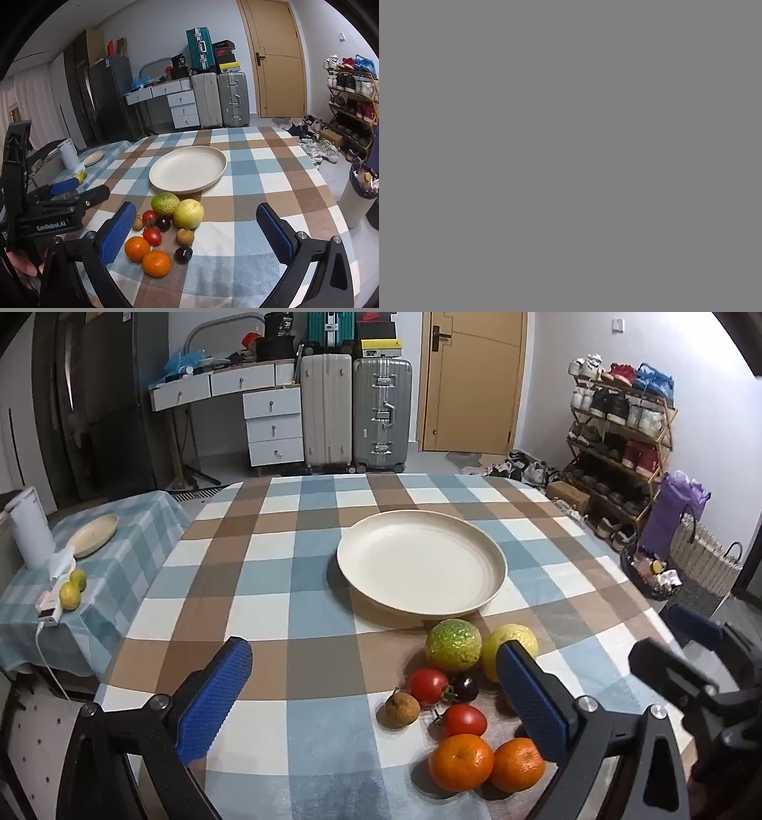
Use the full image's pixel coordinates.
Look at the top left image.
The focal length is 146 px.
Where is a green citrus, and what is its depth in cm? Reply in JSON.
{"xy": [165, 204], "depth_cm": 23.9}
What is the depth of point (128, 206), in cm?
9.7
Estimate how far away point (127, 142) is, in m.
1.05
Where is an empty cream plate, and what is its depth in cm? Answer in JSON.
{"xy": [188, 170], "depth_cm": 37.8}
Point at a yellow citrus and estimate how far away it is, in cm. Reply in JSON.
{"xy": [189, 214], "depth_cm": 21.2}
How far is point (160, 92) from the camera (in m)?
1.67
